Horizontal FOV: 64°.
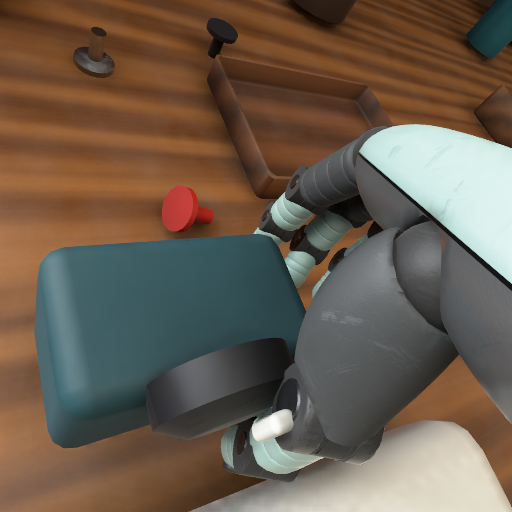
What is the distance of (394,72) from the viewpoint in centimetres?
54.1

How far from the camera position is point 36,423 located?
0.169 m

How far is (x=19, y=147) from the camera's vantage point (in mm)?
234

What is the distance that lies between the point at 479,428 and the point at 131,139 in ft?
1.005

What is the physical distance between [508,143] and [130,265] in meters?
0.594

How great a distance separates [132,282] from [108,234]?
0.119m

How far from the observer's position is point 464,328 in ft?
0.203

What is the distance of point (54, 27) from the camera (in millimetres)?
299

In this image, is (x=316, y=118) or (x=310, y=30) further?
(x=310, y=30)

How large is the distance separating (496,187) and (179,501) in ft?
0.582

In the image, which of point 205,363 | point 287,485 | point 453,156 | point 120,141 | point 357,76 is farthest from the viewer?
point 357,76

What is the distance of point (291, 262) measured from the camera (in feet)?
0.631

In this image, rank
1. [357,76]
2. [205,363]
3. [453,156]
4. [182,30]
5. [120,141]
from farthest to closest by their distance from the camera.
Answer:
[357,76]
[182,30]
[120,141]
[205,363]
[453,156]

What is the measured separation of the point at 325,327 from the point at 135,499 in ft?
0.458

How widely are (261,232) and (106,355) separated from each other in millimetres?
97

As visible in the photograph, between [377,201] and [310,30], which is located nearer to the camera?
[377,201]

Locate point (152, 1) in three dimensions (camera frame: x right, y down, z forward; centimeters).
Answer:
(-9.5, -23.4, 37.4)

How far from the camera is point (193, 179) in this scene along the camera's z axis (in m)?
0.280

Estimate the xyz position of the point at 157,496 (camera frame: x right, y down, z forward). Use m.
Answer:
(-0.042, 0.103, 0.175)

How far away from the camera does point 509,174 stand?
0.068 m

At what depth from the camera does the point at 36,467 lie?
16.2 centimetres

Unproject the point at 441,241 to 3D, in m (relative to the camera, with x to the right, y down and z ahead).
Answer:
(0.032, -0.003, 0.071)

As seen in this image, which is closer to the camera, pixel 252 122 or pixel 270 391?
pixel 270 391
